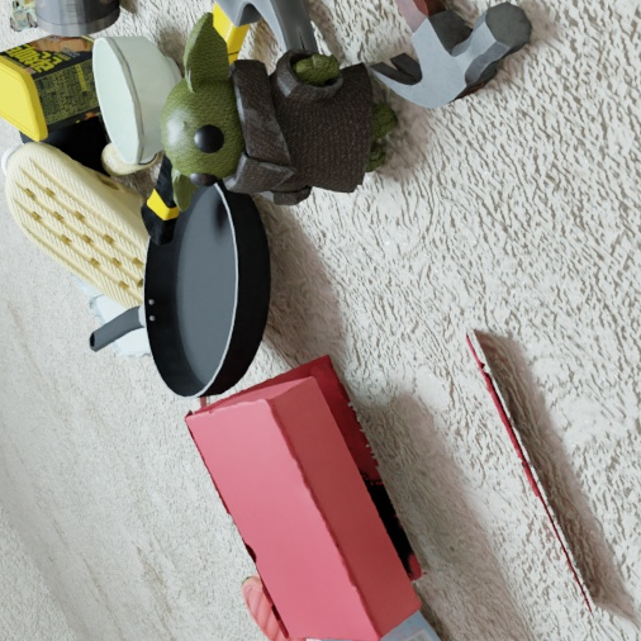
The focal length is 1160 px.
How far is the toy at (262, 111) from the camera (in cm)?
77.8
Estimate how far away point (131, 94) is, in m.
1.01
